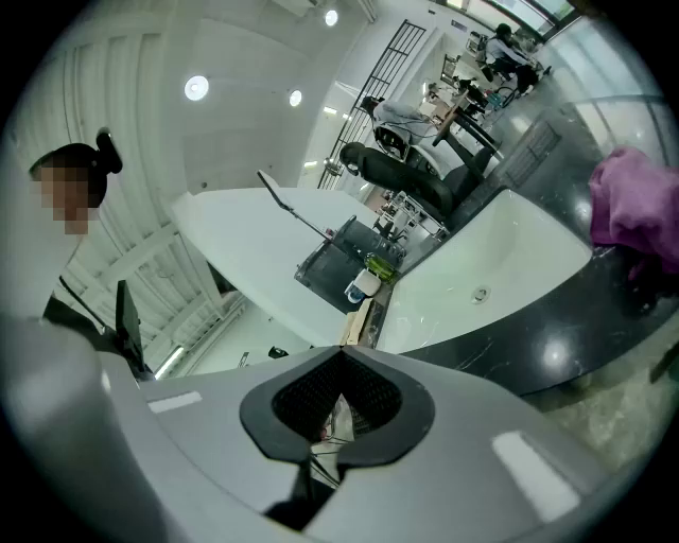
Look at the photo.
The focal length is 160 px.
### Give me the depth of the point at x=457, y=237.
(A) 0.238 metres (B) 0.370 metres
B

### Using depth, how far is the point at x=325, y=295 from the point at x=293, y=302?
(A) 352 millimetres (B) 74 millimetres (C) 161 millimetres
A

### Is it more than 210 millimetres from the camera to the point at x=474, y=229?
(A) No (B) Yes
B

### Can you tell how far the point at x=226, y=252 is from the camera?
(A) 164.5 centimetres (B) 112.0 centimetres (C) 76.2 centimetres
B

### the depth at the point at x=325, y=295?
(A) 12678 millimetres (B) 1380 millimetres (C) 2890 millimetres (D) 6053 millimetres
B

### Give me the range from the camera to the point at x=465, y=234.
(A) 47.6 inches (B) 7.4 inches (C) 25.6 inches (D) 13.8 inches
D

